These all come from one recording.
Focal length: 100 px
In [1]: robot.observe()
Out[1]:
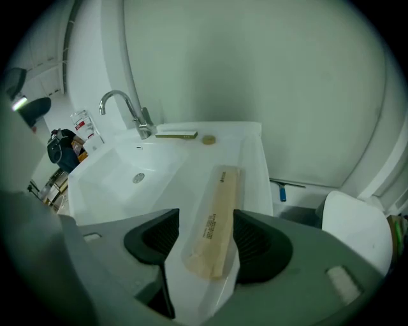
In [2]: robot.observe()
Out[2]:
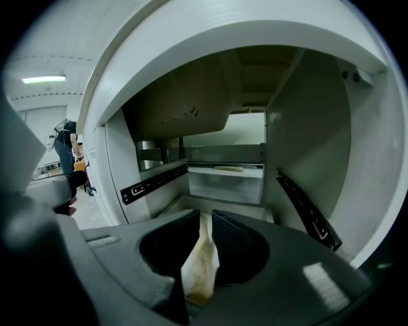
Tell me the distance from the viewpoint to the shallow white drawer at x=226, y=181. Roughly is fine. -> Approx. 52 cm
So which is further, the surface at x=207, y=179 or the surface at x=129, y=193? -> The surface at x=207, y=179
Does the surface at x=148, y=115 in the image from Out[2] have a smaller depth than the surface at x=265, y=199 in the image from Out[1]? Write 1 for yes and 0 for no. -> 0
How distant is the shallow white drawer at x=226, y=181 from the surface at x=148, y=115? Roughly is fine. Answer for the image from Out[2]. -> Approx. 47 cm
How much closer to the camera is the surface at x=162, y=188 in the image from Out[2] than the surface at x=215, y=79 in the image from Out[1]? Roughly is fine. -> 10 cm
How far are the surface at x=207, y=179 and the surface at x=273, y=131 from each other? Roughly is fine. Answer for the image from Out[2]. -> Approx. 42 cm
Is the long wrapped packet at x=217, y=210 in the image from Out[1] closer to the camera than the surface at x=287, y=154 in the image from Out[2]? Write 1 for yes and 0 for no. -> 1
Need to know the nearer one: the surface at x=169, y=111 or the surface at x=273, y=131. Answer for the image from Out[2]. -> The surface at x=169, y=111
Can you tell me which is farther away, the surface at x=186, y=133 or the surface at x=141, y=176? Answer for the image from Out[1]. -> The surface at x=141, y=176
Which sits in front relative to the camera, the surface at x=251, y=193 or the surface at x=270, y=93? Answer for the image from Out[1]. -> The surface at x=251, y=193
